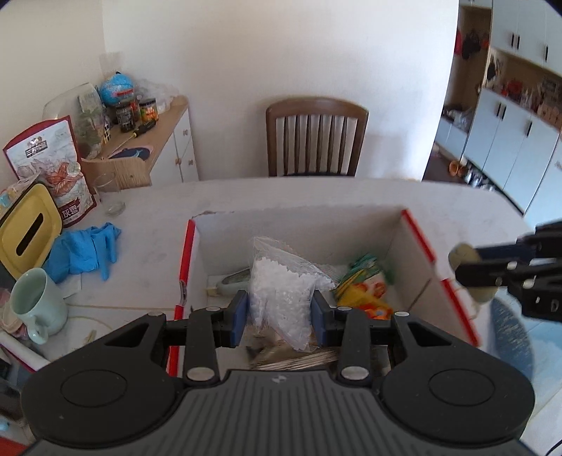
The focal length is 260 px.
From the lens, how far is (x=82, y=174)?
427 mm

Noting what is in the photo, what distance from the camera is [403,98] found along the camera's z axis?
107.2 centimetres

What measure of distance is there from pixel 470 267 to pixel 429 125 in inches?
55.03

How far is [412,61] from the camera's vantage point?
93.1cm

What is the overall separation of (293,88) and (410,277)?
98.5 cm

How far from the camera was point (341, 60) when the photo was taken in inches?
36.76

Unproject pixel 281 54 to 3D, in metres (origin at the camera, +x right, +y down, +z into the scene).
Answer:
(0.016, -0.736, 0.901)

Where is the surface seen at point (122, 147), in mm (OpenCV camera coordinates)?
(-464, -258, 659)

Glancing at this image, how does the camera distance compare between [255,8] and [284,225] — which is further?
[255,8]

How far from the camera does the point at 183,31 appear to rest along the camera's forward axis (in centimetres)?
76.4

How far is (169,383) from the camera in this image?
0.054 meters

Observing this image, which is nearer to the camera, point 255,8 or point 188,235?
point 188,235

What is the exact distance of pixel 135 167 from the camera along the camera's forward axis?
0.528 meters

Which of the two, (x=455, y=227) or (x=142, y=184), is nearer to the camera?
(x=455, y=227)

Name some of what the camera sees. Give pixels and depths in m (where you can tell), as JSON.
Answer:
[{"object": "glass", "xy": [112, 196]}, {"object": "colourful packet", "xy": [365, 284], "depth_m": 0.314}, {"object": "cluttered cabinet", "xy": [158, 140], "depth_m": 0.683}, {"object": "yellow tissue box", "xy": [28, 235]}, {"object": "mint mug", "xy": [35, 305]}, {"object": "snack bag", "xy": [56, 165], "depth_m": 0.367}]

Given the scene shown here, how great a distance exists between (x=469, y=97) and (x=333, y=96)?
2.465 meters

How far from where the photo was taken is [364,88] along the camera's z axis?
1.031 meters

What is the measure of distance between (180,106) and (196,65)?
19.1 cm
